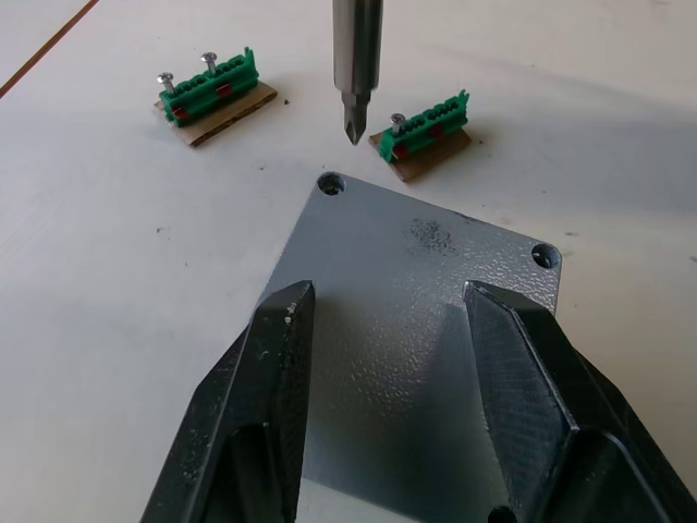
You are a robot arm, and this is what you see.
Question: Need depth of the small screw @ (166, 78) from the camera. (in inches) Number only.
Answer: 6.9

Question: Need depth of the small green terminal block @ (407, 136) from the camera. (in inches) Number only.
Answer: 7.3

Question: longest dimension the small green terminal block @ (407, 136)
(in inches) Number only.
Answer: 1.8

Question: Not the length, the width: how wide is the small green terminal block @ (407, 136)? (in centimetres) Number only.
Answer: 1.3

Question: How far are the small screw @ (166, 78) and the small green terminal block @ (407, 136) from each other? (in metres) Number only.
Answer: 0.103

